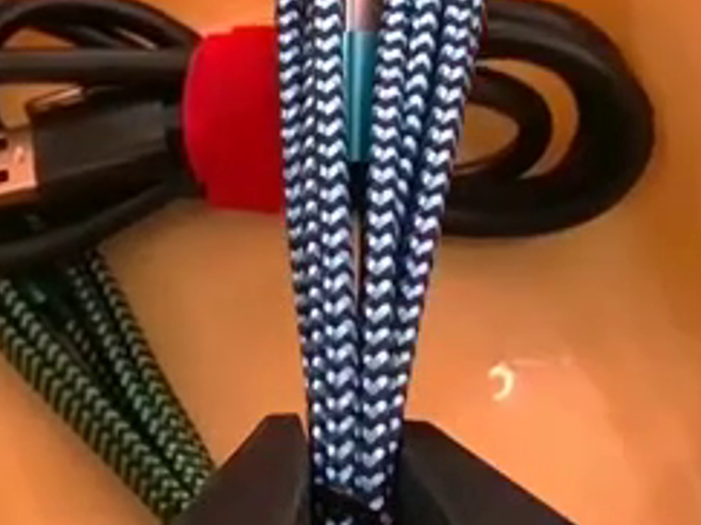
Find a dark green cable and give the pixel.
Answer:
(90,359)

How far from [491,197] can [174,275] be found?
0.188 feet

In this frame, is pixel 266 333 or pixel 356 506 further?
pixel 266 333

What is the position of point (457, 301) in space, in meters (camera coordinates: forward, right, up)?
(0.167, 0.018, -0.007)

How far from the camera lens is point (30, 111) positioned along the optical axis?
152mm

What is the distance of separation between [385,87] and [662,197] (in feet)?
0.222

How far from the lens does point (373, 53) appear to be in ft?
0.380

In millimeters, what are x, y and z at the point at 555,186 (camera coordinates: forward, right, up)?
(159, 33, 12)

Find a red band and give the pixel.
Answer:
(235,113)

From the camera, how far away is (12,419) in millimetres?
158

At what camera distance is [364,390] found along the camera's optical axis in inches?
4.04

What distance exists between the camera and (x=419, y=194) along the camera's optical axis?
0.358 ft

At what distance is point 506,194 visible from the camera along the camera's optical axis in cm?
16.0

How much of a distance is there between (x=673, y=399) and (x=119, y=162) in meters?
0.100

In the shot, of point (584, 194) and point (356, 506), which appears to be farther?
point (584, 194)

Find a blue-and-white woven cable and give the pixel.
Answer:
(362, 200)

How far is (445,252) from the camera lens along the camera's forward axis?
0.554 feet

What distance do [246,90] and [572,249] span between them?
65 mm

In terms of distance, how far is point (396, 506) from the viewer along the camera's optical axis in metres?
0.097
